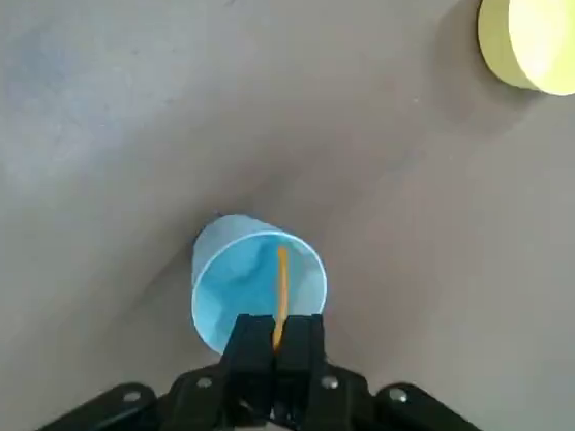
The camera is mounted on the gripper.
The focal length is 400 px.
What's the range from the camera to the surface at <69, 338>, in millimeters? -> 275 mm
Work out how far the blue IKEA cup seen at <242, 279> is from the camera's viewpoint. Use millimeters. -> 293 mm
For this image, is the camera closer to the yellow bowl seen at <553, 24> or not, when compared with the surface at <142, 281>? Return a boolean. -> False
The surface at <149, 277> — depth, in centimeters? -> 28.1 cm
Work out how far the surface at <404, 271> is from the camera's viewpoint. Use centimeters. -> 34.3 cm
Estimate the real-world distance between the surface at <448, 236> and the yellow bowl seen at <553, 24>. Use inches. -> 8.0 in
